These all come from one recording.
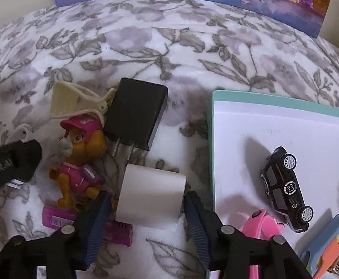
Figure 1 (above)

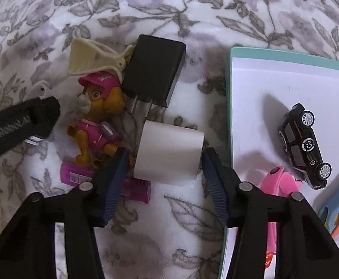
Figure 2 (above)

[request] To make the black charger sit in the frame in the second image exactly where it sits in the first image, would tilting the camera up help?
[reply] Yes
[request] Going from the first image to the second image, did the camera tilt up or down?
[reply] Down
